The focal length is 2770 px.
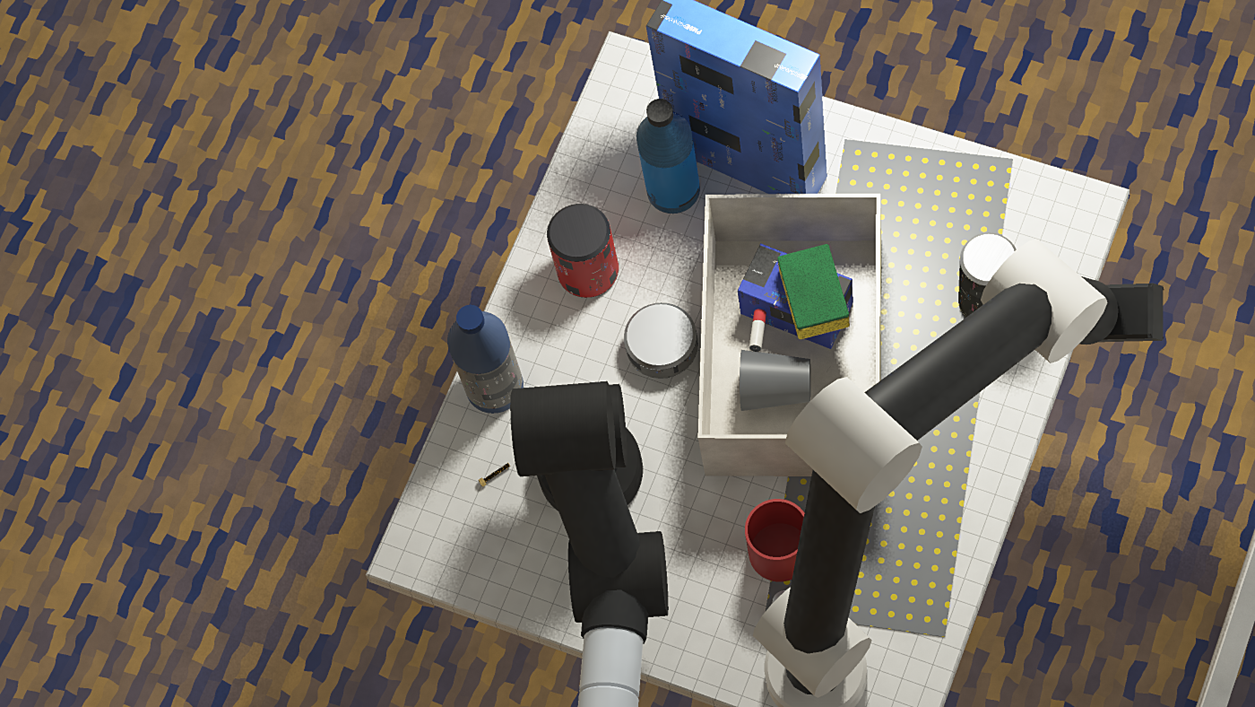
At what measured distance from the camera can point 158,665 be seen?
4.059 metres

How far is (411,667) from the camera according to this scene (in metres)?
4.021

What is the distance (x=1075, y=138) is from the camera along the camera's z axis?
13.955ft

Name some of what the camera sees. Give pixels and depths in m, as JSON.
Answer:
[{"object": "can", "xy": [583, 250], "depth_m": 3.184}]

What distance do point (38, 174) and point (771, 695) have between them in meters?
1.856

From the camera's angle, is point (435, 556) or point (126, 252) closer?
point (435, 556)

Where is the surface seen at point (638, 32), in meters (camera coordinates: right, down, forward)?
(0.018, -0.509, 4.399)

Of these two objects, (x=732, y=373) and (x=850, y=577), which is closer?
(x=850, y=577)

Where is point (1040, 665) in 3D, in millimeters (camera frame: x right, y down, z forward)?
(587, 443, 3935)

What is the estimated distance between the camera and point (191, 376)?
423.7 cm

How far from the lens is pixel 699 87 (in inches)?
123.85

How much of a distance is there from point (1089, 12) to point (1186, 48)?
16.2 centimetres

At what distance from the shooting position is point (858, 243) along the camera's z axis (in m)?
3.271

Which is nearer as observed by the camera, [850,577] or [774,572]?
[850,577]

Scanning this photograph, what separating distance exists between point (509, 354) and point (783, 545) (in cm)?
37.7

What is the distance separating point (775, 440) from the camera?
10.053ft

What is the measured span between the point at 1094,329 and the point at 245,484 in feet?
5.567

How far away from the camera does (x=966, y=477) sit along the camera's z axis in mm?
3147
